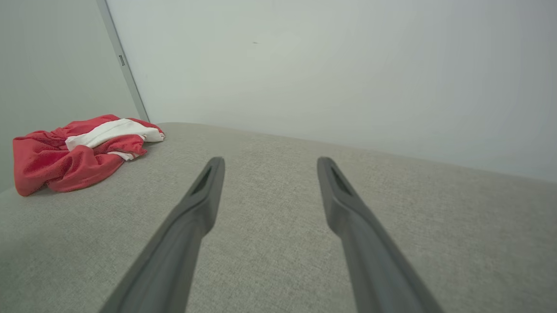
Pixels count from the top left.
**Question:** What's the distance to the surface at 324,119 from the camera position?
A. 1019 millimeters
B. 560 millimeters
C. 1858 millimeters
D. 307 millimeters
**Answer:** B

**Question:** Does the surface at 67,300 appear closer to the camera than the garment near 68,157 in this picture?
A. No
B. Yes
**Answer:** B

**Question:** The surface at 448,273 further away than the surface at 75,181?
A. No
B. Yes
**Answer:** A

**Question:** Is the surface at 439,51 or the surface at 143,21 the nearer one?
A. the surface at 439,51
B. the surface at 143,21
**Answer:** A

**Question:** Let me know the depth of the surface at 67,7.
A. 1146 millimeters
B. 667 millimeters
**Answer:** B

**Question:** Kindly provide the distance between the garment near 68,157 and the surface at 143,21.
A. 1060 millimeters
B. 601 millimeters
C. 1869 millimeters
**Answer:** B

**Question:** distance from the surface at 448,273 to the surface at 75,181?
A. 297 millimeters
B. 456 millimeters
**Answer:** B

